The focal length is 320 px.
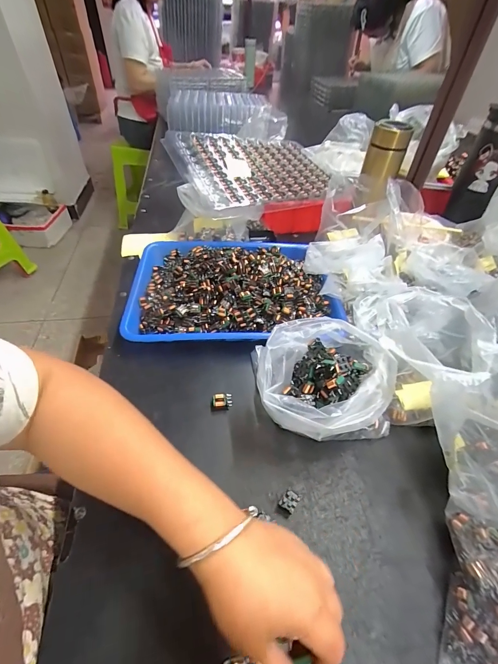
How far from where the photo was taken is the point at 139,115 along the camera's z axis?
155.1cm

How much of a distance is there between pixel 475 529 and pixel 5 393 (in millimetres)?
407

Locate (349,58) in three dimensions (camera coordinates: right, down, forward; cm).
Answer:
(53.9, -146.4, 166.7)

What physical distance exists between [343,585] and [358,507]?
0.069 metres

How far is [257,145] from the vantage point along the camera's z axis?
2.293 feet

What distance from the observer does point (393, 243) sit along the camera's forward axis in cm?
54.2

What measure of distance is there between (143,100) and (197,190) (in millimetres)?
1317

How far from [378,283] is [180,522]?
391 mm

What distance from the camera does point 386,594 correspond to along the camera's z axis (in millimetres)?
281

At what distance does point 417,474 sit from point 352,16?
6.641 ft

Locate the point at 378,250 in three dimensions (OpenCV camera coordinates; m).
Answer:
(0.200, -0.126, 0.483)

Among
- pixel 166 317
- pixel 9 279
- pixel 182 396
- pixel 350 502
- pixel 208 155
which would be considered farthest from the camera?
pixel 9 279

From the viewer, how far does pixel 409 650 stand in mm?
257

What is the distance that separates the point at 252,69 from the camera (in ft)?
6.589

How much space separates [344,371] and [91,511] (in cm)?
29.5

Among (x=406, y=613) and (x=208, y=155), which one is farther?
(x=208, y=155)

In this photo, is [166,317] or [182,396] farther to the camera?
[166,317]

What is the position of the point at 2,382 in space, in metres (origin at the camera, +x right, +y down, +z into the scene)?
(-0.174, 0.035, 0.223)

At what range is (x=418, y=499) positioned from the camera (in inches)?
13.29

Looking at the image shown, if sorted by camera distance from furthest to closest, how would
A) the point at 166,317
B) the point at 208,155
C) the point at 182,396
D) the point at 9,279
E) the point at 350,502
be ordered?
the point at 9,279
the point at 208,155
the point at 166,317
the point at 182,396
the point at 350,502

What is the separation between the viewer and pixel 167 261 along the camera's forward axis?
22.58 inches

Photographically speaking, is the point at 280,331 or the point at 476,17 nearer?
the point at 280,331

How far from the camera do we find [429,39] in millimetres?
1467
